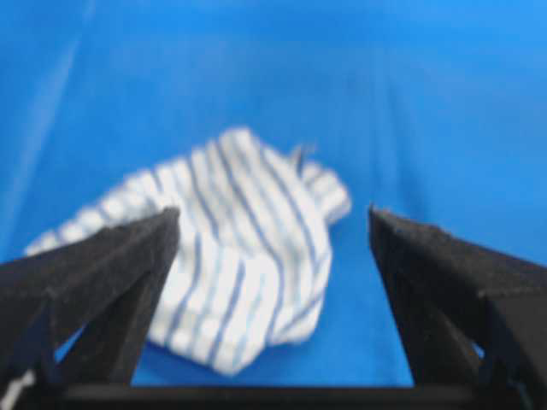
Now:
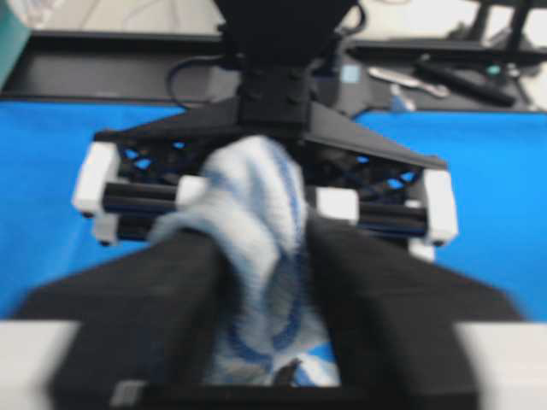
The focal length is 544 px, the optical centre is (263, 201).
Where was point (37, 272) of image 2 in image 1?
[31, 96]
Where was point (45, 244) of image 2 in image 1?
[39, 68]
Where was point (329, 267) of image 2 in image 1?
on the gripper
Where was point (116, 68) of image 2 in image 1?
out of view
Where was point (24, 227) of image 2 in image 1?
[14, 49]
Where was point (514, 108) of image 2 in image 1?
out of view
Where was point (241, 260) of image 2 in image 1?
moved
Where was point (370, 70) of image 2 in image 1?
out of view
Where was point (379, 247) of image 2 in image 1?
on the gripper
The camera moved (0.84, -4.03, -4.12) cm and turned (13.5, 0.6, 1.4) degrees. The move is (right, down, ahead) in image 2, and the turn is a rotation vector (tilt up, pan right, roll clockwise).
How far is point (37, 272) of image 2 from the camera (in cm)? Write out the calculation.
Match in image 1: (31, 96)
Lens distortion: small
Without the rotation = (31, 96) rotated by (-13.5, -0.6, -1.4) degrees = (27, 231)
Shift in y = 231 - 272 = -41 px
Pixels from centre = 231 - 201 = 30 px
Depth = (focal length · move down - pixels from centre · move ahead) / shift = (544 · (-4.03) - 30 · (-4.12)) / (-41) = (-2192.32 - (-123.6)) / (-41) = -2068.72 / (-41) = 50.5 cm
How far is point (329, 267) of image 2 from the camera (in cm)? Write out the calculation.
Match in image 1: it moves with the camera, so can't triangulate
Estimated depth ≈ 11.5 cm
